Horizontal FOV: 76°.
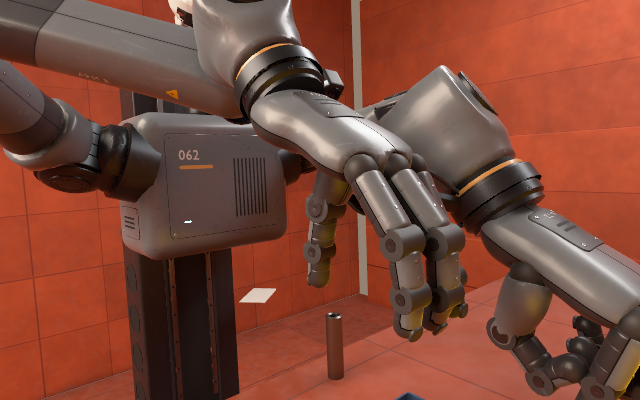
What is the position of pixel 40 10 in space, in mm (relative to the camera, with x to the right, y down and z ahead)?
(-234, -158, 345)

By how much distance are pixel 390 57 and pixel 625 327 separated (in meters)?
2.836

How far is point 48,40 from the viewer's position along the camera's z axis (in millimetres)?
337

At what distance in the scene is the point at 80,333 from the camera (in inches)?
82.41

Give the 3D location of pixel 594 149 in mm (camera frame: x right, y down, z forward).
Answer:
(1308, -241, 1966)

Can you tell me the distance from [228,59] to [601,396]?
30.8cm

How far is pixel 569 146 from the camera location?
6.711ft

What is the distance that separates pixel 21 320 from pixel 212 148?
72.25 inches

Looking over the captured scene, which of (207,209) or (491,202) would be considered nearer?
(491,202)

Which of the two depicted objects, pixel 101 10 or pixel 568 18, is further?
pixel 568 18

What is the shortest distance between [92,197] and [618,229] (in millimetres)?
2559

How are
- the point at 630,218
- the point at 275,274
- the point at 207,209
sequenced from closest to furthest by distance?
the point at 207,209, the point at 630,218, the point at 275,274

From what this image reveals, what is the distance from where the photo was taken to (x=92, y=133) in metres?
0.617

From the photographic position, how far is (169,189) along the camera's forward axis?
670 mm

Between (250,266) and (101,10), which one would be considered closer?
(101,10)

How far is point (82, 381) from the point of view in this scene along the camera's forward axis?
2.108m

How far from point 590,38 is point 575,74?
166 millimetres

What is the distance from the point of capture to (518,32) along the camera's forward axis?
7.159 feet

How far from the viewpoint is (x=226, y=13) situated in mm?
281

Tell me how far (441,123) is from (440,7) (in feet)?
8.443

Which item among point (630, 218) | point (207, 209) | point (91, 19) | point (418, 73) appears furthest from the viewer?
point (418, 73)

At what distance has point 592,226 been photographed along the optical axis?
6.561ft

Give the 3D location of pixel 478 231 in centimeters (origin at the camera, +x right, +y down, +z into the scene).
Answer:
(11.0, 2.2, 28.7)
